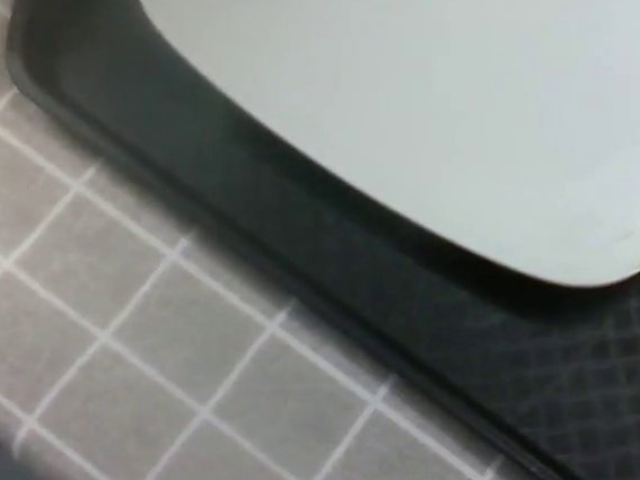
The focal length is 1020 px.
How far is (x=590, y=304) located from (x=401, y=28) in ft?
0.441

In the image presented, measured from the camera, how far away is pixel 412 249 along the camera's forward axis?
384 millimetres

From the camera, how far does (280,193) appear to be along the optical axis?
39.7 centimetres

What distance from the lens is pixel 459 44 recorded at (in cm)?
40.6

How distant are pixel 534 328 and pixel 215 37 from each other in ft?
0.549

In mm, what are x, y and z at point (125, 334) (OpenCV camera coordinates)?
(-70, 35, 388)

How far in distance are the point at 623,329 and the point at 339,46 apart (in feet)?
0.515

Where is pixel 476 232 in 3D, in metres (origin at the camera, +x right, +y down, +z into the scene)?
(0.056, -0.003, 0.366)

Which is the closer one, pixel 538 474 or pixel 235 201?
pixel 538 474

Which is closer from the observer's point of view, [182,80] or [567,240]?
[567,240]

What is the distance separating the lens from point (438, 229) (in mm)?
366

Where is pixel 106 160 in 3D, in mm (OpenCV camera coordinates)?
(-82, -31, 411)

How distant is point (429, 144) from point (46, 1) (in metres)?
0.162

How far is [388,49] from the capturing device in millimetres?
408

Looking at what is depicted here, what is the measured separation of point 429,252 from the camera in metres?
0.383

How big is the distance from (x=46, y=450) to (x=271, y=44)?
0.172 metres

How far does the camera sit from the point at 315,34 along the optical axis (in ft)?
1.352

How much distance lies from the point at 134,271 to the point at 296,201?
2.56 inches

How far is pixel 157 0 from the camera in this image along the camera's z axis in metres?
0.406

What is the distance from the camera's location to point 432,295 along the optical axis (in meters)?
0.378
